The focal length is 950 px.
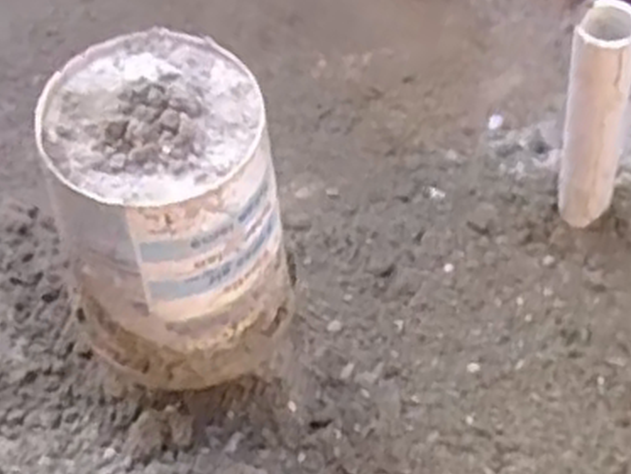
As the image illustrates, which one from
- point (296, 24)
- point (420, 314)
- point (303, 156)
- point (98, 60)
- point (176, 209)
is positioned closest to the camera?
point (176, 209)

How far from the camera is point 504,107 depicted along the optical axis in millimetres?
706

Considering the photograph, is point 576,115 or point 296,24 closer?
point 576,115

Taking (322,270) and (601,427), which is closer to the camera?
(601,427)

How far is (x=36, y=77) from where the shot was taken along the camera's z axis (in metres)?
0.752

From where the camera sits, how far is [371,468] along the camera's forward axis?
1.649 ft

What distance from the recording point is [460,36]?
0.759m

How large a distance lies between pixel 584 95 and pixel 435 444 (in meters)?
0.207

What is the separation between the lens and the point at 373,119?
70.6 centimetres

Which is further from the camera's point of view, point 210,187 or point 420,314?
point 420,314

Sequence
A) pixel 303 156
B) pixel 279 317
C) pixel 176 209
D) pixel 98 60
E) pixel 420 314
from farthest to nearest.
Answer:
1. pixel 303 156
2. pixel 420 314
3. pixel 279 317
4. pixel 98 60
5. pixel 176 209

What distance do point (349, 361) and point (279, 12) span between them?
1.109ft

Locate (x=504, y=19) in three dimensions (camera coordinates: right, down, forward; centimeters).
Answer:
(15.5, -17.8, 76.6)

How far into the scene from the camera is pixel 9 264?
0.650 meters

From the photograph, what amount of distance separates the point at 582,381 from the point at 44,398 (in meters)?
0.323

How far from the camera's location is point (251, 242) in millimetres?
445

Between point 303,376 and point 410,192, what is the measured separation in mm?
163

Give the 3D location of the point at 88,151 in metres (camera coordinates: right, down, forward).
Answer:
(-0.095, -0.036, 0.404)

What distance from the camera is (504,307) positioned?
58.3 centimetres

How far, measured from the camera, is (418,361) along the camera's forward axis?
567 millimetres

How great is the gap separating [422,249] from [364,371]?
0.095 meters

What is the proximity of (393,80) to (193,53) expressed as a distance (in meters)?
0.312

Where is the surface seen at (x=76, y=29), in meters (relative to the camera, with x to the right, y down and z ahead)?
(-0.193, -0.168, 0.782)
